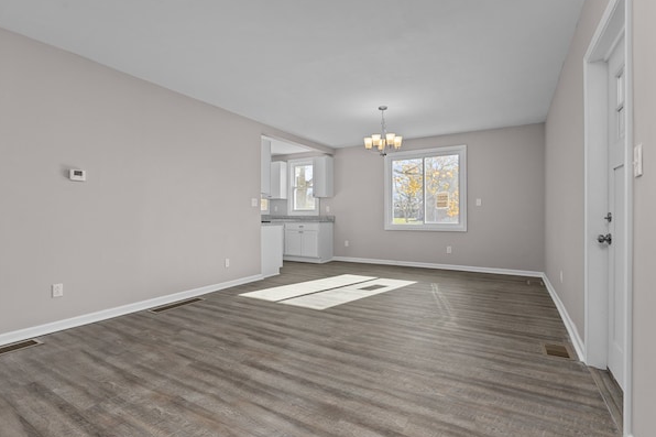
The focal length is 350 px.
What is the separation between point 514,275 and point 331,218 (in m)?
3.73

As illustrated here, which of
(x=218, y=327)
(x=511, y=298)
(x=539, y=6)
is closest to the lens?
(x=539, y=6)

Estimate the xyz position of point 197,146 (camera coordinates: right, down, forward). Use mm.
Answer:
(-1688, -925, 4487)

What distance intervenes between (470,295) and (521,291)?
0.81 metres

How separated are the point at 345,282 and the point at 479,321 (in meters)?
2.33

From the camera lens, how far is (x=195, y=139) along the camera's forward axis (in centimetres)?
447

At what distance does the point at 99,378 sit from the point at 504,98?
5.11m

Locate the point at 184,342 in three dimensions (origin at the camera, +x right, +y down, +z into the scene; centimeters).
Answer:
(-115, 100, 279)

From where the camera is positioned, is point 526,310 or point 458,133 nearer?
point 526,310

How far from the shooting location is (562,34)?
9.61 ft

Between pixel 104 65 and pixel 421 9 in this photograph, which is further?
pixel 104 65

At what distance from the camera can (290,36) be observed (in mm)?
2956

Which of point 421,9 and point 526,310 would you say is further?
point 526,310

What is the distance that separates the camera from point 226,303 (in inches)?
159

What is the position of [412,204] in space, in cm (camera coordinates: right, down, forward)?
(168, -28, 693)

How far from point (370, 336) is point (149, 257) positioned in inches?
103

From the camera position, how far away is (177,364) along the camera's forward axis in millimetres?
2373

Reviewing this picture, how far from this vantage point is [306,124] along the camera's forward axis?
5.84 metres

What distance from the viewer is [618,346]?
2.06 meters

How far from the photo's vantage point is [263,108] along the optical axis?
488 cm

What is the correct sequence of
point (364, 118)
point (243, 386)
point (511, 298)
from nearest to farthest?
point (243, 386) < point (511, 298) < point (364, 118)

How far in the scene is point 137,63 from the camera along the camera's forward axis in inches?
136

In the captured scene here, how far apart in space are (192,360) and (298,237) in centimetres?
518
